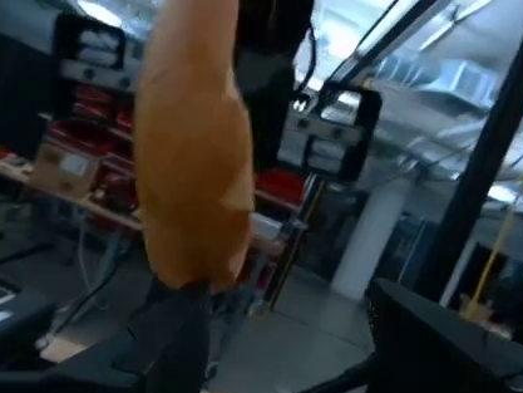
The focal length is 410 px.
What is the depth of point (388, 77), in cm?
428.5
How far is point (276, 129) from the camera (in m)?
0.225
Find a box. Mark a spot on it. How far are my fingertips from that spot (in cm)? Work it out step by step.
Where the fingertips would meet: at (298, 300), depth ≈ 11.0 cm
Box: at (64, 167), depth ≈ 267.8 cm
Ahead = object depth − fingertip depth = 267.8 − 11.0 = 256.8 cm
Right of the fingertips ≈ -131.2 cm
Down from the fingertips ≈ -42.8 cm
Straight-line distance = √(ahead² + right² + down²) = √(256.8² + (-131.2)² + (-42.8)²) = 291.5 cm
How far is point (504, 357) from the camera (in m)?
0.065
